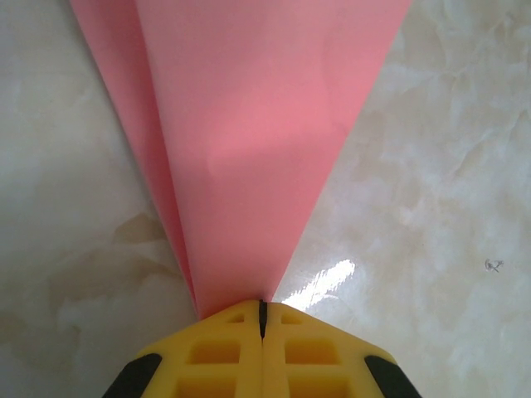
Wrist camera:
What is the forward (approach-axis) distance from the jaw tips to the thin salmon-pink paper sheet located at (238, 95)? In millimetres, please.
18 mm.
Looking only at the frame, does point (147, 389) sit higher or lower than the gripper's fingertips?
Lower.
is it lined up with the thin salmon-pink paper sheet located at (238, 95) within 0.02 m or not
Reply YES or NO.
NO.
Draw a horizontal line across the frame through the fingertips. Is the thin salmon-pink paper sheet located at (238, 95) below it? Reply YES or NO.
NO.
